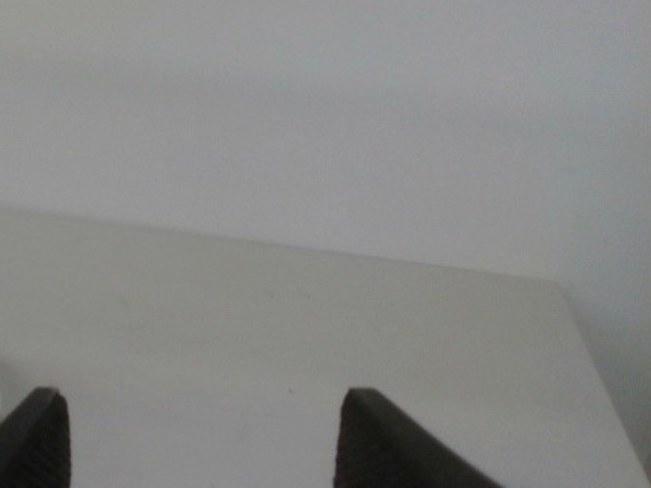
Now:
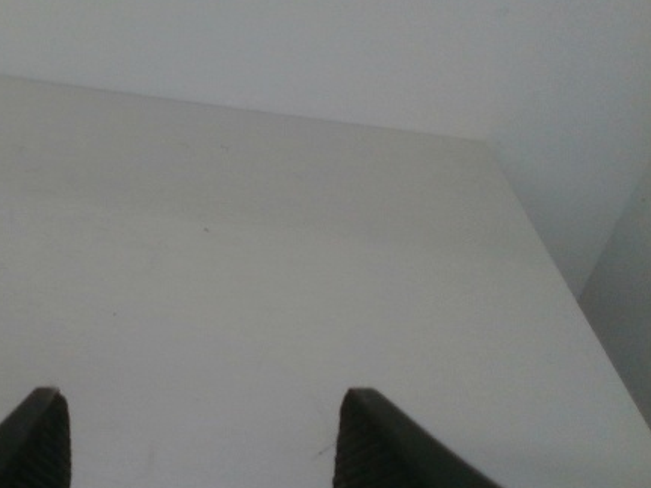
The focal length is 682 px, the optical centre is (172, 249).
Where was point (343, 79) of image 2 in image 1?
[416, 229]
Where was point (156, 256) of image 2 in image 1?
[247, 428]
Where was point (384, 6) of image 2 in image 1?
[452, 167]
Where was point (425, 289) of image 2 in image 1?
[500, 463]
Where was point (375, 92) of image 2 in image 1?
[448, 240]
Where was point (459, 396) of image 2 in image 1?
out of view
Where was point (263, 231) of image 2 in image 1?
hidden
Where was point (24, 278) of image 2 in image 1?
[134, 456]
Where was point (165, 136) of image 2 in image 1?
[250, 291]
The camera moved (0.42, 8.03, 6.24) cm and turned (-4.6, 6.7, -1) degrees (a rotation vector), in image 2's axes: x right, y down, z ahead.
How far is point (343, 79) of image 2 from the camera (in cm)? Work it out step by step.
Same point in image 1: (416, 229)
Lens distortion: small
Without the rotation = (416, 229) rotated by (4.6, -6.7, 1) degrees = (331, 179)
Parallax in y = 179 − 79 = 100 px
Pixels from centre = 179 − 249 = -70 px
Depth = (focal length × move down − pixels from centre × move ahead) ÷ parallax = (682 × 8.03 − (-70) × 6.24) ÷ 100 = (5476.46 − (-436.8)) ÷ 100 = 5913.26 ÷ 100 = 59.1 cm
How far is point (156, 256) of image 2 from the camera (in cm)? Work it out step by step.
Same point in image 1: (247, 428)
Lens distortion: small
Without the rotation = (247, 428) rotated by (4.6, -6.7, 1) degrees = (164, 370)
Parallax in y = 370 − 256 = 114 px
Pixels from centre = 370 − 249 = 121 px
Depth = (focal length × move down − pixels from centre × move ahead) ÷ parallax = (682 × 8.03 − 121 × 6.24) ÷ 114 = (5476.46 − 755.04) ÷ 114 = 4721.42 ÷ 114 = 41.4 cm
